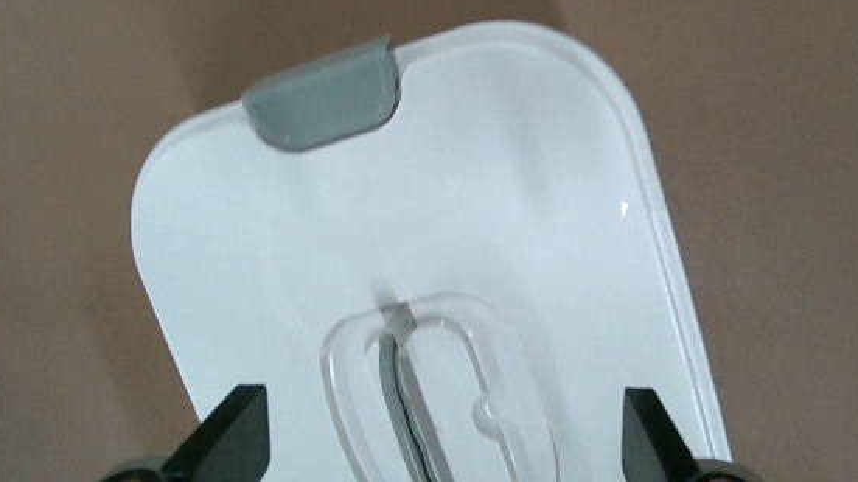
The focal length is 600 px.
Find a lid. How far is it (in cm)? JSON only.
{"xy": [456, 269], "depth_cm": 24.7}
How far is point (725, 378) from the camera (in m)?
0.404
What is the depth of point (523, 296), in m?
0.245
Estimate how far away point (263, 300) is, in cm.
26.3
